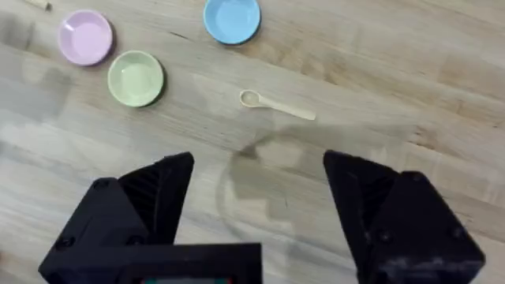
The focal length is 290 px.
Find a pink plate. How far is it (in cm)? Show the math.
Position in the image: (84, 34)
Opposite edges: (58, 37), (112, 37)
Size in the image = 112 - 58 = 54 px
Physical size ≈ 7.8 cm
Distance = focal length · physical size / size in the image = 290 · 7.8 / 54 = 41.9 cm
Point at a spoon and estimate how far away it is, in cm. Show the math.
Position in the image: (253, 99)
Opposite edges: (240, 96), (310, 111)
Size in the image = √((310 - 240)² + (111 - 96)²) = 72 px
Physical size ≈ 10.1 cm
Distance = focal length · physical size / size in the image = 290 · 10.1 / 72 = 40.7 cm
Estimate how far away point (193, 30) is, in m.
0.41
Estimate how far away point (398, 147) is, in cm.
40.2
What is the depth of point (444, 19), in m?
0.40
